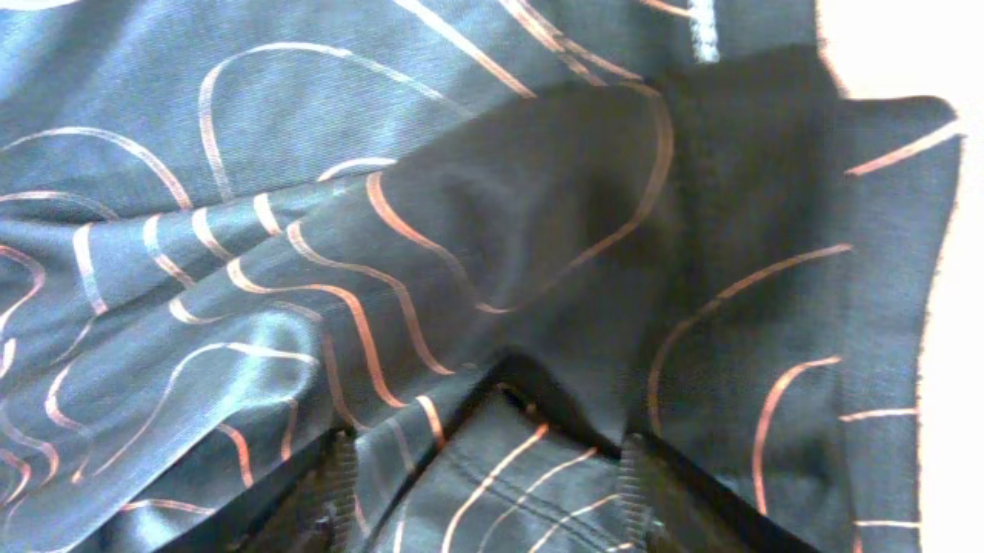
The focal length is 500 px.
[request] fingertips to the dark garment at (541, 340), forward component along the gripper's axis only? [cm]
[reply] around 0.6cm
[request] Horizontal and vertical move so the jaws point at the dark garment at (541, 340)? [cm]
[reply] 1.0cm to the right, 2.2cm up
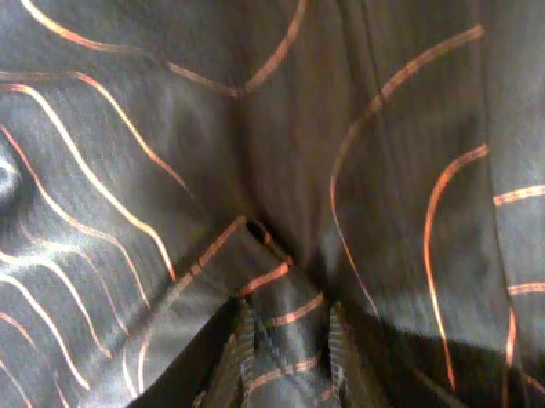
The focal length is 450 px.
[request] fingertips to the dark garment at (203, 193), forward component along the gripper's axis only? [cm]
[reply] around 0.9cm
[request] Horizontal and vertical move so the jaws point at the dark garment at (203, 193)? [cm]
[reply] 1.8cm to the left, 2.6cm up
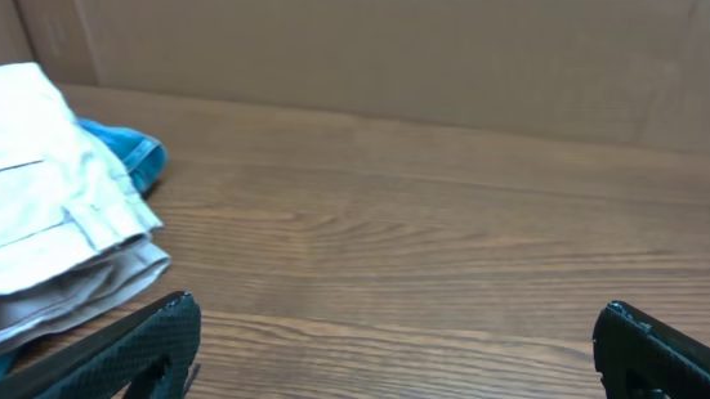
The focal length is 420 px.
[request] fingertips to the cloth at (74, 258), forward component along the gripper's axis only? [cm]
[reply] around 12.0cm
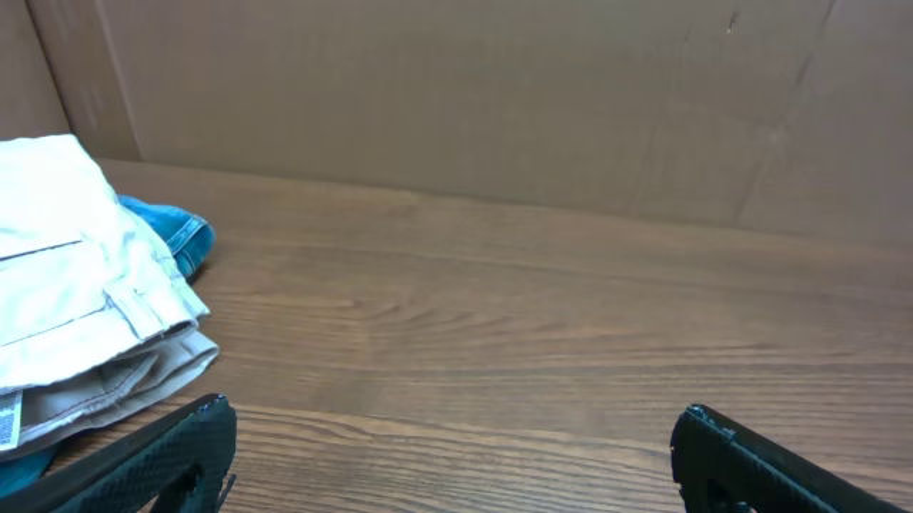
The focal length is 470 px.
[request] fingertips to the cloth at (103, 342), forward component along the gripper's axis only? [cm]
[reply] around 12.6cm
